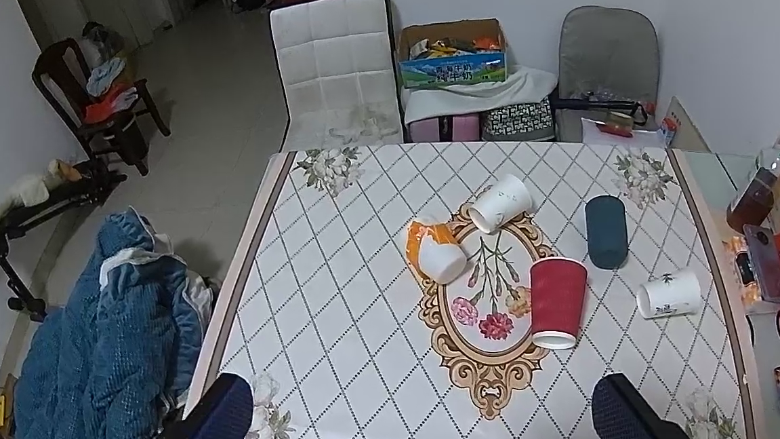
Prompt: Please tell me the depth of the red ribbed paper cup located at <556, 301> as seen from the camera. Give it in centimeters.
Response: 72.3

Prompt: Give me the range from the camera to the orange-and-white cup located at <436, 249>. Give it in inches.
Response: 31.0

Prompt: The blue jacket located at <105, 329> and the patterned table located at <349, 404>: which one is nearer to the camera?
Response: patterned table

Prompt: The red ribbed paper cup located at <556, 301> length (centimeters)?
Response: 14.4

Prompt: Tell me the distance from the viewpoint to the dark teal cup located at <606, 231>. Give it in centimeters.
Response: 81.2

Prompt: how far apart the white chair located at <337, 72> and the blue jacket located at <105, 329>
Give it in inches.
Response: 43.0

